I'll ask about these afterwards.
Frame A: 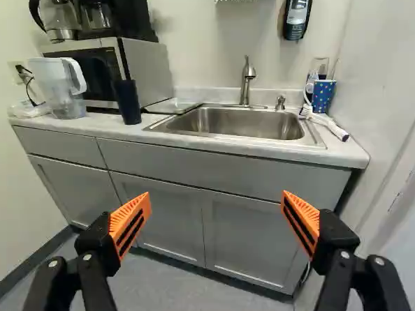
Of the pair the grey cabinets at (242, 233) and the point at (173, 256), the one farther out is the point at (173, 256).
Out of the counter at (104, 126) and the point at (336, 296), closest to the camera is the point at (336, 296).
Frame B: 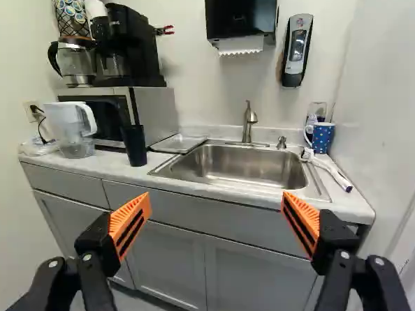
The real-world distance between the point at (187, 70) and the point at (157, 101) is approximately 12.2 inches.
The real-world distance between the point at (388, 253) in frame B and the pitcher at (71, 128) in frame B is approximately 45.7 inches.
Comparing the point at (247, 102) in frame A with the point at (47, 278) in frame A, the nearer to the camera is the point at (47, 278) in frame A.
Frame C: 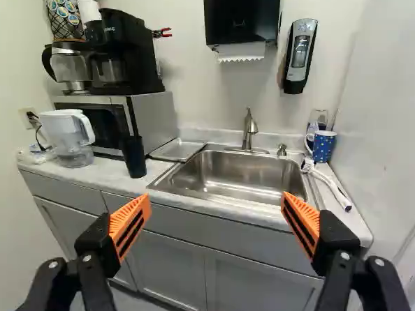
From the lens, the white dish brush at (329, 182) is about 23.9 inches away.
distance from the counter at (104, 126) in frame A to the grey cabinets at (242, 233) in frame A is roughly 28.9 inches
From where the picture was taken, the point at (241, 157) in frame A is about 20.5 inches away.
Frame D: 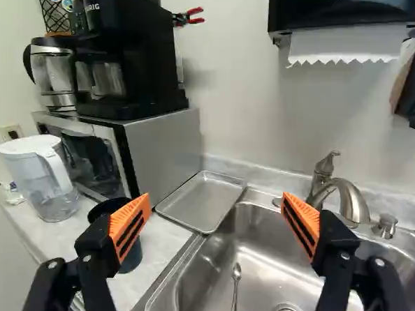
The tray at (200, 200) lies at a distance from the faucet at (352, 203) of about 18.2 inches.
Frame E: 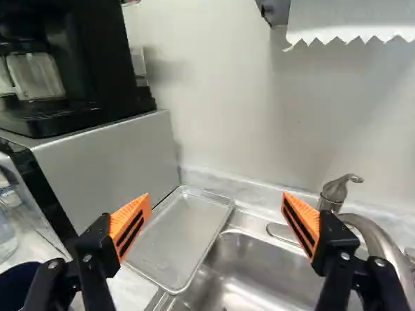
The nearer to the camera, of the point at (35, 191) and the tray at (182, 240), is the point at (35, 191).
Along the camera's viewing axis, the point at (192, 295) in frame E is 15.8 inches out.
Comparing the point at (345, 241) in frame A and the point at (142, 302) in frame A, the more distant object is the point at (142, 302) in frame A.
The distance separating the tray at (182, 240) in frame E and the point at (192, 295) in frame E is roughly 5.1 inches.
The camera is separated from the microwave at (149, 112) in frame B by 35.0 inches.
